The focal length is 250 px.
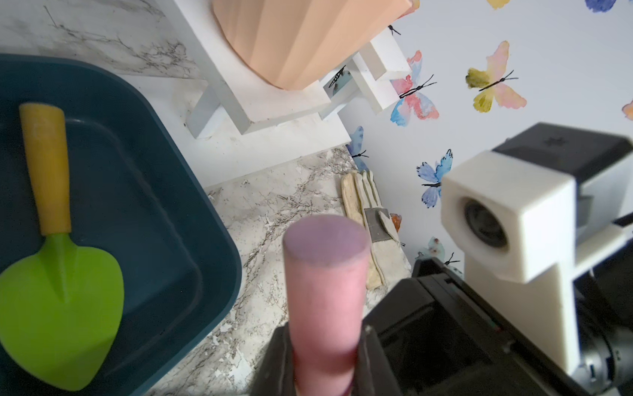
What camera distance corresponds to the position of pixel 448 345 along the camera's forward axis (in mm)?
111

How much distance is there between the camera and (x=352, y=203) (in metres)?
0.558

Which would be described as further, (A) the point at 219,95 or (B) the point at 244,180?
(B) the point at 244,180

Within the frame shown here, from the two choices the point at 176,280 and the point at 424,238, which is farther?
the point at 424,238

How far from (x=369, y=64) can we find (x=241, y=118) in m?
0.189

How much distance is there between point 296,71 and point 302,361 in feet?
0.684

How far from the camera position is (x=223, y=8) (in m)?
0.199

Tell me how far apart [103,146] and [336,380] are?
309 millimetres

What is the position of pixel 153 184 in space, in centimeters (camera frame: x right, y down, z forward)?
(-17.4, -1.4, 27.2)

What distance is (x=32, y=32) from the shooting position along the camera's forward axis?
0.260 meters

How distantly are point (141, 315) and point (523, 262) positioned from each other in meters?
0.286

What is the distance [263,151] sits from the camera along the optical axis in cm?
41.3

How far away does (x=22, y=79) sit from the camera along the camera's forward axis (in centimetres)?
20.1

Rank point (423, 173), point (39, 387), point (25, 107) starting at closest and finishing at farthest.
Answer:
point (39, 387), point (25, 107), point (423, 173)

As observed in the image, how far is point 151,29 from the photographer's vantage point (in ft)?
1.202

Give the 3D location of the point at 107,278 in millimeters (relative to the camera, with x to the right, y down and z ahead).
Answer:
(-182, 66, 223)

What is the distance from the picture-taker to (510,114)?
0.519m

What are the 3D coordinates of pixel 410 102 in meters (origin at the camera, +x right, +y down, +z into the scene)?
(0.234, -0.221, 0.617)

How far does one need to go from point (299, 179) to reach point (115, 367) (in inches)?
13.41

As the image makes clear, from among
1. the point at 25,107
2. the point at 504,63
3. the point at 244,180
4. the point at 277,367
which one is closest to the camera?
the point at 277,367

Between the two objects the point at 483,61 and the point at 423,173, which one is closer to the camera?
the point at 483,61

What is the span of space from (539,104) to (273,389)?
660mm

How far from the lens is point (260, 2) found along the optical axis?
17.9 cm
